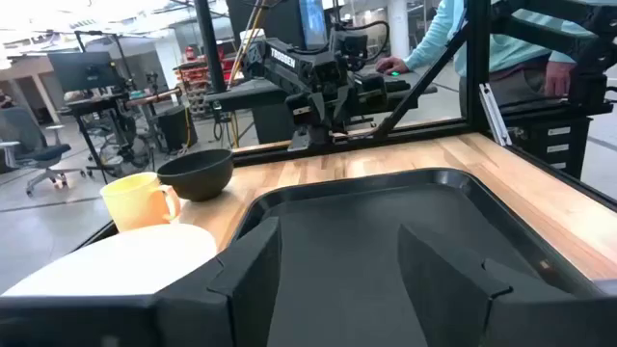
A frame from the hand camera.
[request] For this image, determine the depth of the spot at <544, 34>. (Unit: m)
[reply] Around 0.715 m.
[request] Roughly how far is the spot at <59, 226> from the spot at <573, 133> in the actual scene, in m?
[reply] Around 3.447 m.
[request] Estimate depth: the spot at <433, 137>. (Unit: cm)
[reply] Around 77.7 cm.
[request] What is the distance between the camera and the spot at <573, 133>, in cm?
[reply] Around 76.2 cm.
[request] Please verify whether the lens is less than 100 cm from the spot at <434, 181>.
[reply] Yes.
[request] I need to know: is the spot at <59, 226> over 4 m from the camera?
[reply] No.
